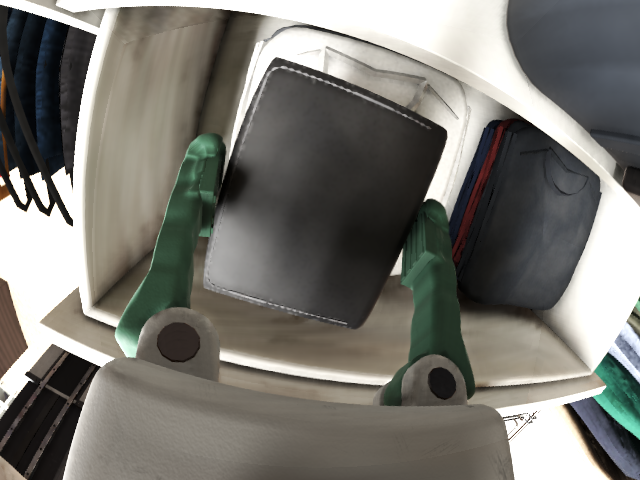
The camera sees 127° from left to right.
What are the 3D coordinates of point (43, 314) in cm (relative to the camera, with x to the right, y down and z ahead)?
(-186.1, 50.2, 127.0)

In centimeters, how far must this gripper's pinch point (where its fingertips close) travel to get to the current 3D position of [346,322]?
6.7

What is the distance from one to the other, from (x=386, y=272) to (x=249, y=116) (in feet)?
0.308

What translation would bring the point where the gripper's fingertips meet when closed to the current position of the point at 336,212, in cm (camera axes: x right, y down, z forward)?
(0.6, 1.1, -1.0)

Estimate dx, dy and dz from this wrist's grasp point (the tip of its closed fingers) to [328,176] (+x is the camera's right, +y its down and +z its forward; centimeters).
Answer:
(0.3, -0.3, -1.5)

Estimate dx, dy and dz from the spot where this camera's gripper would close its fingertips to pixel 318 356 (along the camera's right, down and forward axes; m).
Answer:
(-0.002, 0.109, 0.067)

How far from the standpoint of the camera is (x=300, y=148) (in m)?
0.114

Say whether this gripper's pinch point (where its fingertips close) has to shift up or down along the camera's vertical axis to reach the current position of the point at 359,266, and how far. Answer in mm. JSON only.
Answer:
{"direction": "down", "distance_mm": 36}

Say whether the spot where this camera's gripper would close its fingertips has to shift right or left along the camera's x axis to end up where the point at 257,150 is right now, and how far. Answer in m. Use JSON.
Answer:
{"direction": "left", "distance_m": 0.026}

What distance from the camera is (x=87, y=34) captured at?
0.574ft

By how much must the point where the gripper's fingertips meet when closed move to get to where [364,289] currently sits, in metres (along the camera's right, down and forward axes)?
(0.021, 0.047, 0.004)

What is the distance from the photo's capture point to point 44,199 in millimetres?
1024

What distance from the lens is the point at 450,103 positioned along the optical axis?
24.4 cm

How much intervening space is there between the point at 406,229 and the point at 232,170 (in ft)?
0.268

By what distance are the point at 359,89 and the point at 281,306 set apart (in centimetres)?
10.4

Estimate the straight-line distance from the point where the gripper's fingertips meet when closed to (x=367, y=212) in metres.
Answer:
0.025

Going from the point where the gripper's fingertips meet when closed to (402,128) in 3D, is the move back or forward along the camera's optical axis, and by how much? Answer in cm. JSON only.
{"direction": "back", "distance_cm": 1.9}

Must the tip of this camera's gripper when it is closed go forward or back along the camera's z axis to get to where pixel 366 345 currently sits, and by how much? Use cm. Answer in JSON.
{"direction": "forward", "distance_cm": 9.4}

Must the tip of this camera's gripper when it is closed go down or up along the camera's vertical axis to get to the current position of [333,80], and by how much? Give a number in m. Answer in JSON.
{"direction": "up", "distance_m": 0.042}

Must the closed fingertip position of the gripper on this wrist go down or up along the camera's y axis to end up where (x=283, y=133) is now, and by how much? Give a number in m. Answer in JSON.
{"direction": "up", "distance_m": 0.020}
